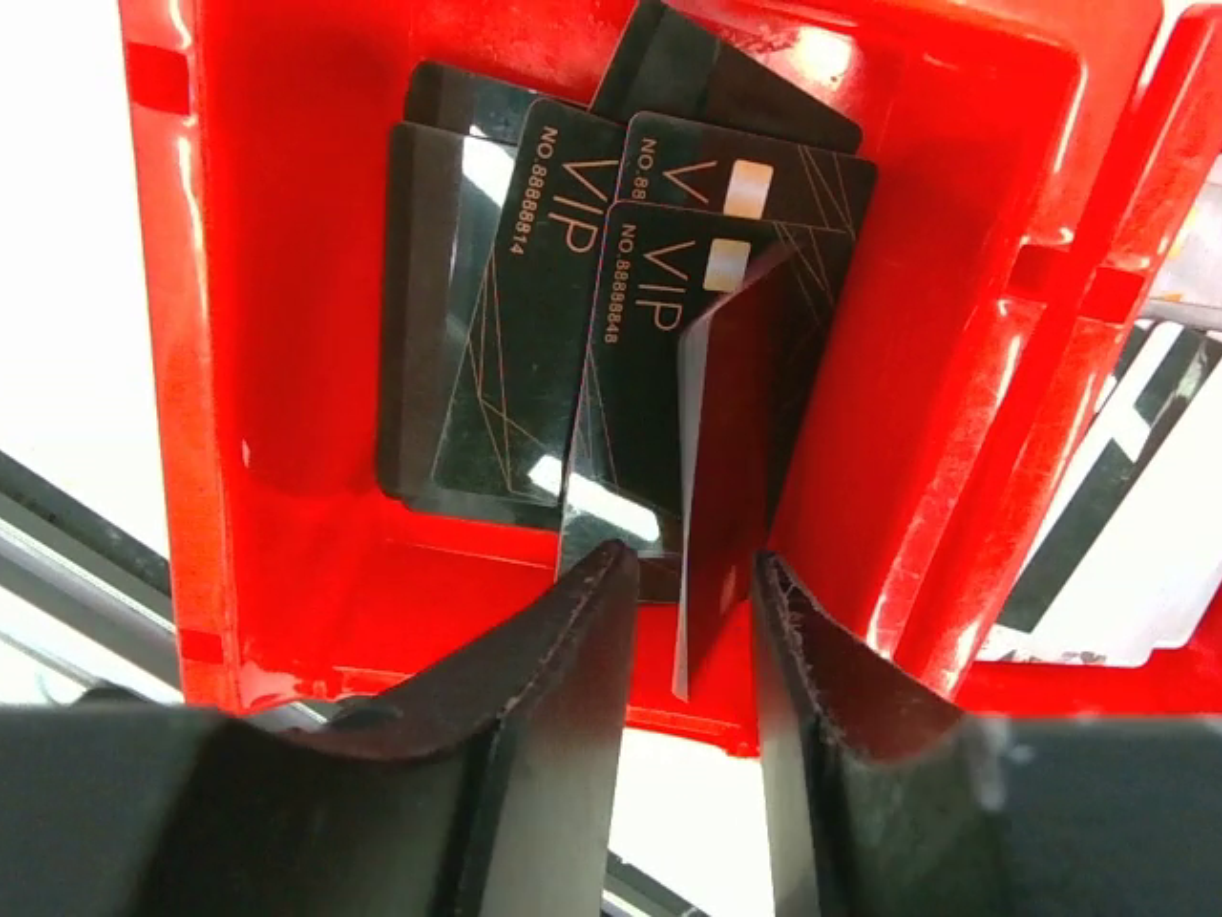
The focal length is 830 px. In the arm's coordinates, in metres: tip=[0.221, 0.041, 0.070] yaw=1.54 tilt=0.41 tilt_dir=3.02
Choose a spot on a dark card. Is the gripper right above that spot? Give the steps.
Dark card: pixel (678, 75)
Going straight down, the gripper lands at: (689, 457)
Offset right in the picture ≈ 0.000 m
Offset up in the picture ≈ 0.078 m
Picture right, in the arm's axes = (cos(yaw), sin(yaw)) = (cos(1.54), sin(1.54)) = (0.031, 1.000)
Picture up, in the arm's axes = (-sin(yaw), cos(yaw)) = (-1.000, 0.031)
Move = offset right * picture right + offset up * picture up = 0.000 * (0.031, 1.000) + 0.078 * (-1.000, 0.031) = (-0.078, 0.002) m
Target = tip + move = (0.221, 0.041) + (-0.078, 0.002) = (0.143, 0.043) m
Length of the move = sqrt((-0.078)^2 + 0.002^2) = 0.078 m
Lined up (within 0.02 m)? 0.078 >= 0.02, so no
